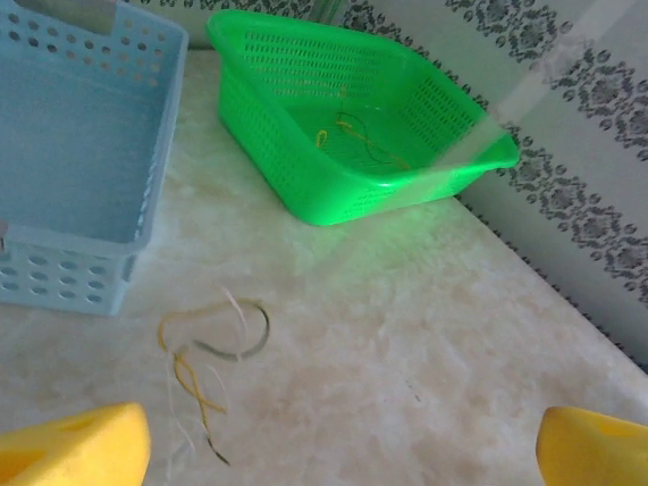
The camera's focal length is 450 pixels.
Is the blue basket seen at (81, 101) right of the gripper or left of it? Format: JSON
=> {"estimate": "left"}
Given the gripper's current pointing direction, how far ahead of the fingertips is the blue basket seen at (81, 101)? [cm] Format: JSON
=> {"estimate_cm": 36.0}
